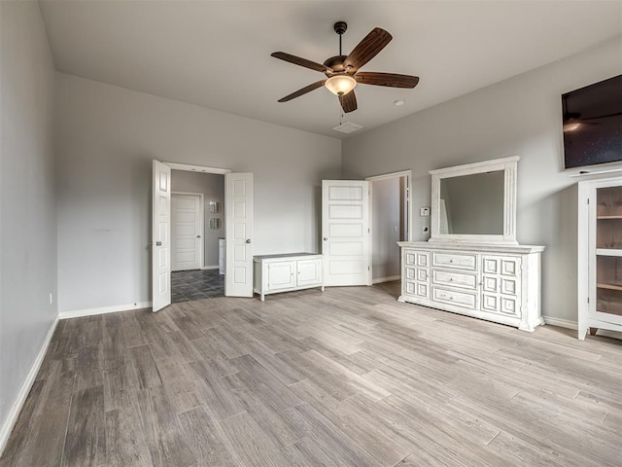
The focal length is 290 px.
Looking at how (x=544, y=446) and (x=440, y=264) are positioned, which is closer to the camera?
(x=544, y=446)

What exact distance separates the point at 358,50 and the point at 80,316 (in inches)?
180

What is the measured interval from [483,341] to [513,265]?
1.02 meters

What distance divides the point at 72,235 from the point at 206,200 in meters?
4.43

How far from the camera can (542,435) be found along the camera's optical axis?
165 cm

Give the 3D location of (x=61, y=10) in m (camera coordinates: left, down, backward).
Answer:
(2.30, -2.06, -2.65)

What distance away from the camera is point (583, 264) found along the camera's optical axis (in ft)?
9.77

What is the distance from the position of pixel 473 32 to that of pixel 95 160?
191 inches

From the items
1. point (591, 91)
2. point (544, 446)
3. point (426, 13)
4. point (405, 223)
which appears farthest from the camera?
point (405, 223)

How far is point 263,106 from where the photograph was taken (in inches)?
187

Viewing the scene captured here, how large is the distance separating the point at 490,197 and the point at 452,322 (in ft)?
5.85

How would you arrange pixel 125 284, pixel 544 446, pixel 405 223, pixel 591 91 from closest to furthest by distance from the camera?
pixel 544 446, pixel 591 91, pixel 125 284, pixel 405 223

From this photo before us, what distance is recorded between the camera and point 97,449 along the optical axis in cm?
156

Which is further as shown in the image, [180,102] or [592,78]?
[180,102]

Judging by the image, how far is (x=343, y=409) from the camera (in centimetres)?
189

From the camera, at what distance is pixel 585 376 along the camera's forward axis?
7.50 feet

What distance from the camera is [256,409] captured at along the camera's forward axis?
6.22 feet

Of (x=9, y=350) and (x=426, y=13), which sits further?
(x=426, y=13)

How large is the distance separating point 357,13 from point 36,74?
2.97 meters

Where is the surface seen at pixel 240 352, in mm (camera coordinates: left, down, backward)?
(674, 1140, -2750)

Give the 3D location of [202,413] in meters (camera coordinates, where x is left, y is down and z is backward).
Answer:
(0.70, 1.16, -1.86)

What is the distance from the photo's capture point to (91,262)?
3938 millimetres

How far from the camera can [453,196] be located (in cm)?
436
